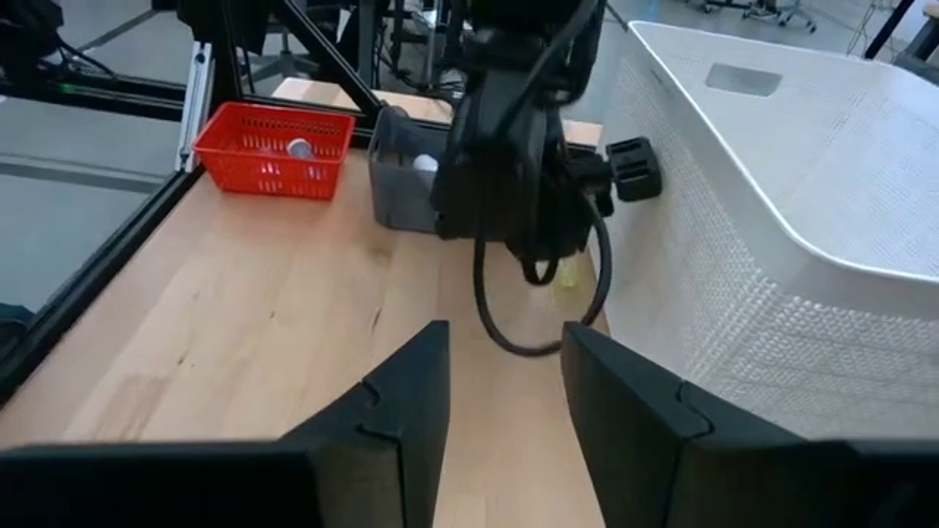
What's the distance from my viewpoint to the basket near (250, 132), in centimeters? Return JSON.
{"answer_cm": 55.1}
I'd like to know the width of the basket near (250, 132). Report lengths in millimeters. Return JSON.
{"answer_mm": 152}
